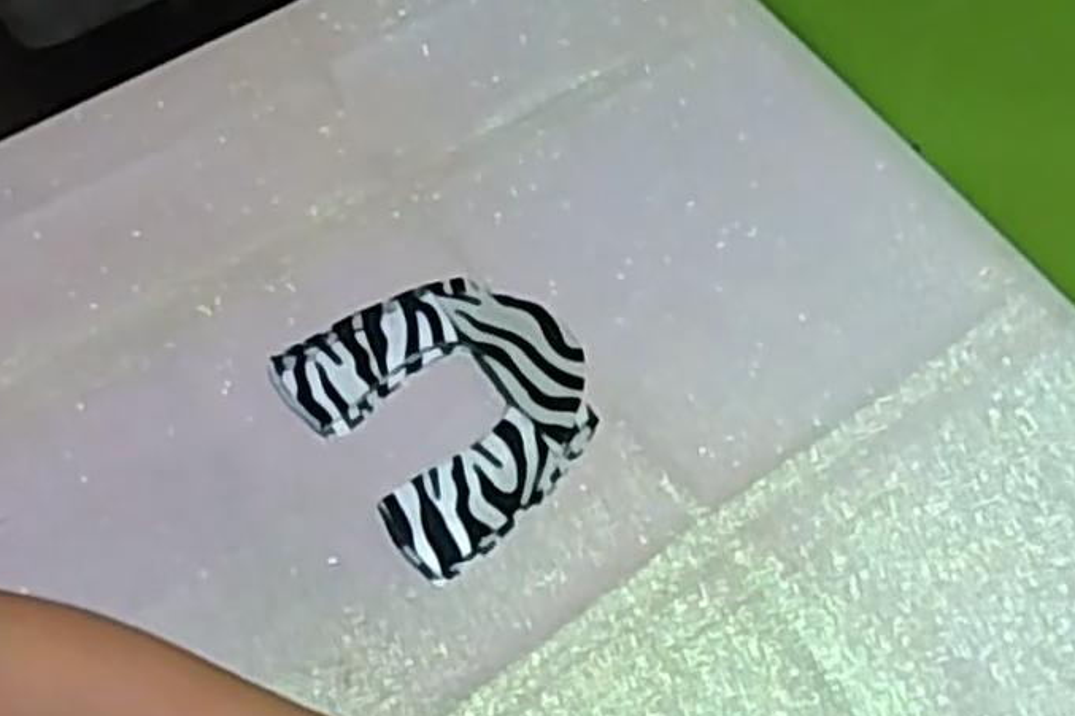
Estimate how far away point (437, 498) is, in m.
0.630
